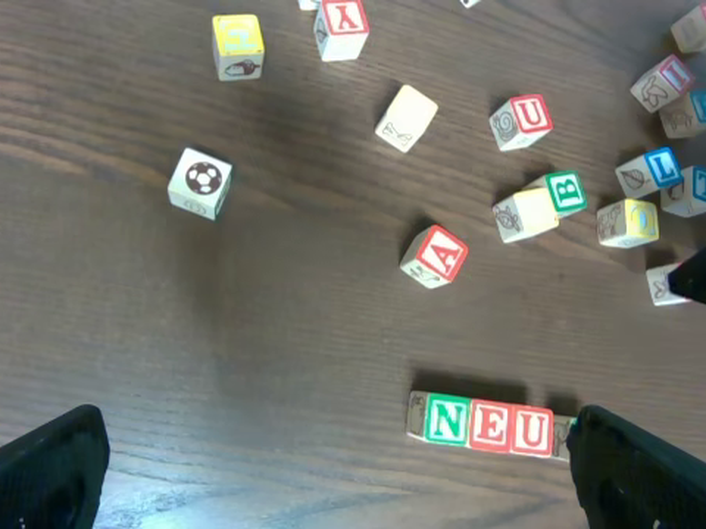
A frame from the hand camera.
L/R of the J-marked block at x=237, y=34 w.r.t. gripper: left
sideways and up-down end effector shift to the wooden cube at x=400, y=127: 4.7 cm right, 1.1 cm up
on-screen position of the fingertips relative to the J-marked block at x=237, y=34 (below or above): below
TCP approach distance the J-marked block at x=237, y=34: 27.5 cm
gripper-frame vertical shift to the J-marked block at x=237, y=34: 7.1 cm up
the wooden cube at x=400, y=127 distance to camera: 33.8 cm
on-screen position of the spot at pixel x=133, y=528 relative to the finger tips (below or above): below
